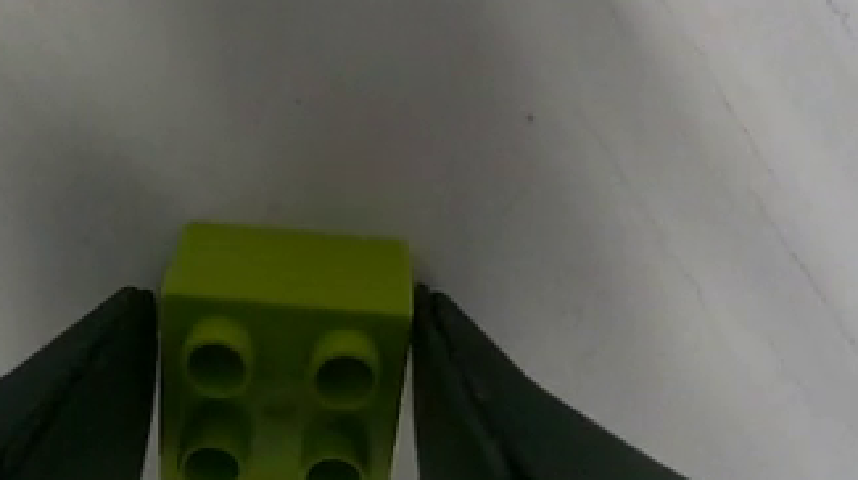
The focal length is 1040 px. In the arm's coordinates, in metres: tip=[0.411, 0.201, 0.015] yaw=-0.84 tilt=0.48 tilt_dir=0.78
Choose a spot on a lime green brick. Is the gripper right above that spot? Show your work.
Lime green brick: at (286, 325)
Where the gripper would land: (281, 312)
Error right in the picture ≈ 0.002 m
Error up in the picture ≈ 0.008 m
Picture right, in the arm's axes = (cos(yaw), sin(yaw)) = (cos(-0.84), sin(-0.84)) = (0.667, -0.745)
Picture up, in the arm's axes = (-sin(yaw), cos(yaw)) = (0.745, 0.667)
Move = error right × picture right + error up × picture up = 0.002 × (0.667, -0.745) + 0.008 × (0.745, 0.667) = (0.007, 0.004) m
Goal = tip + move = (0.411, 0.201) + (0.007, 0.004) = (0.418, 0.205) m
Length of the move = √(0.007² + 0.004²) = 0.008 m
Lined up (within 0.02 m)? 0.008 < 0.02, so yes
